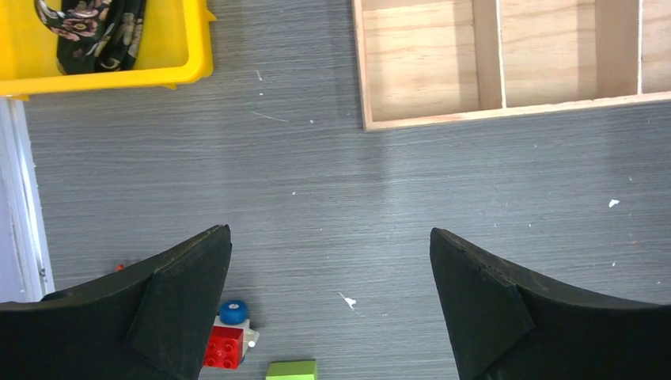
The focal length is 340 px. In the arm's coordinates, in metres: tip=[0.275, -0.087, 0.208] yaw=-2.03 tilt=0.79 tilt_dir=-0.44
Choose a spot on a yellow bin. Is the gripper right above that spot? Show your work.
Yellow bin: pixel (26, 69)
Where the gripper would land: (337, 193)
Error right in the image ≈ -0.308 m
Error up in the image ≈ 0.123 m
Image right, in the arm's axes = (cos(yaw), sin(yaw)) = (cos(-2.03), sin(-2.03)) = (-0.443, -0.896)
Image up, in the arm's axes = (-sin(yaw), cos(yaw)) = (0.896, -0.443)
Move = error right × image right + error up × image up = -0.308 × (-0.443, -0.896) + 0.123 × (0.896, -0.443) = (0.247, 0.221) m
Goal = tip + move = (0.275, -0.087) + (0.247, 0.221) = (0.522, 0.134) m
Distance to move = √(0.247² + 0.221²) = 0.331 m
Lined up (within 0.02 m)? 0.331 ≥ 0.02, so no
